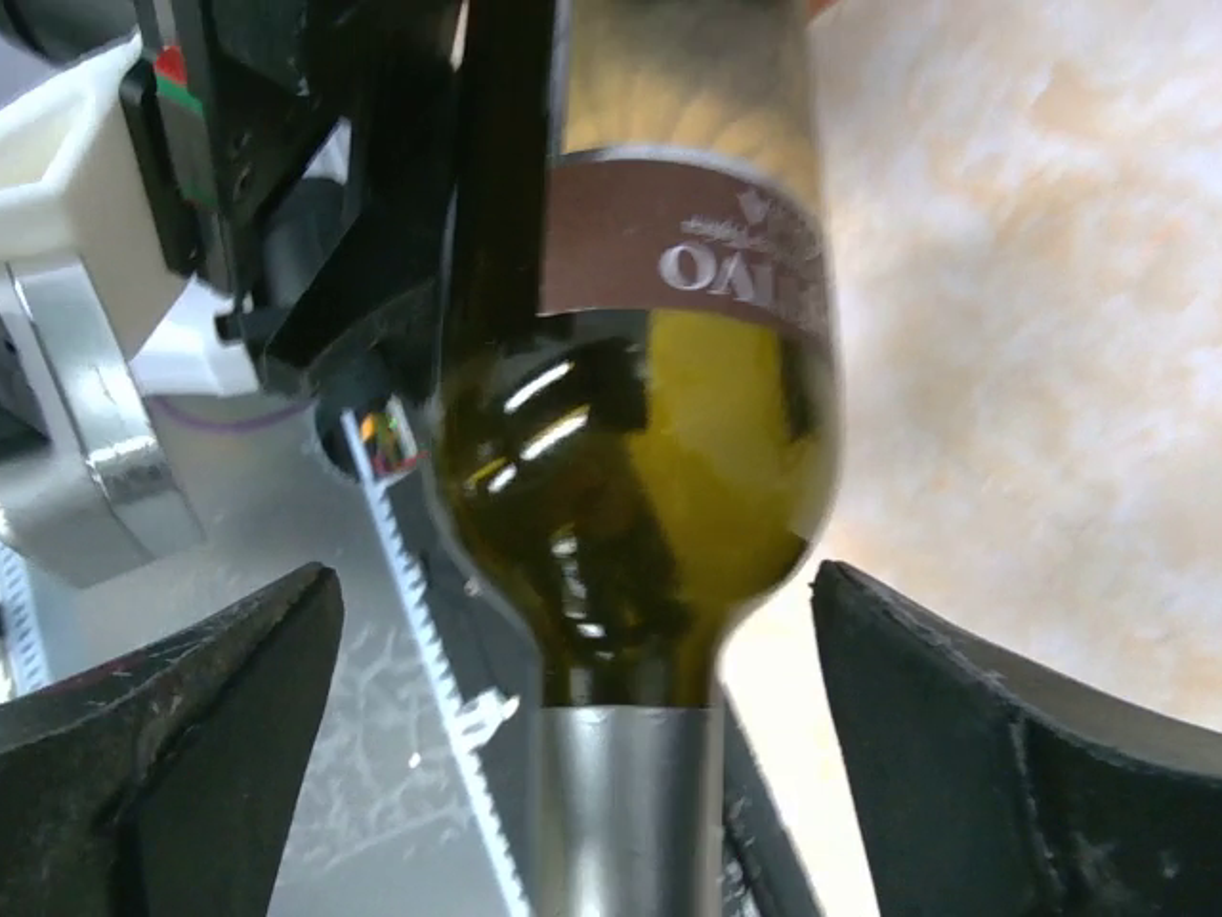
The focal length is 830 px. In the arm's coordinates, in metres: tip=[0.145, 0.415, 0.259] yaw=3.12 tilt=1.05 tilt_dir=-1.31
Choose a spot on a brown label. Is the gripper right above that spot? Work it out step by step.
Brown label: pixel (674, 234)
Spot straight below the gripper: (578, 577)
Error right in the picture: about 0.027 m
Error up in the picture: about 0.053 m
Picture right, in the arm's axes = (cos(yaw), sin(yaw)) = (cos(3.12), sin(3.12)) = (-1.000, 0.022)
Picture up, in the arm's axes = (-sin(yaw), cos(yaw)) = (-0.022, -1.000)
Move = error right * picture right + error up * picture up = 0.027 * (-1.000, 0.022) + 0.053 * (-0.022, -1.000) = (-0.028, -0.052) m
Goal = tip + move = (0.145, 0.415) + (-0.028, -0.052) = (0.117, 0.363) m
Distance to move = sqrt((-0.028)^2 + (-0.052)^2) = 0.059 m
Lined up (within 0.02 m)? 0.059 >= 0.02, so no
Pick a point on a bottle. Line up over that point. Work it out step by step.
Bottle: pixel (636, 444)
Spot straight below the gripper: (578, 577)
Error right in the picture: about 0.023 m
Error up in the picture: about 0.020 m
Picture right, in the arm's axes = (cos(yaw), sin(yaw)) = (cos(3.12), sin(3.12)) = (-1.000, 0.022)
Picture up, in the arm's axes = (-sin(yaw), cos(yaw)) = (-0.022, -1.000)
Move = error right * picture right + error up * picture up = 0.023 * (-1.000, 0.022) + 0.020 * (-0.022, -1.000) = (-0.023, -0.019) m
Goal = tip + move = (0.145, 0.415) + (-0.023, -0.019) = (0.122, 0.396) m
Distance to move = sqrt((-0.023)^2 + (-0.019)^2) = 0.030 m
Already lined up (within 0.02 m)? 0.030 >= 0.02, so no
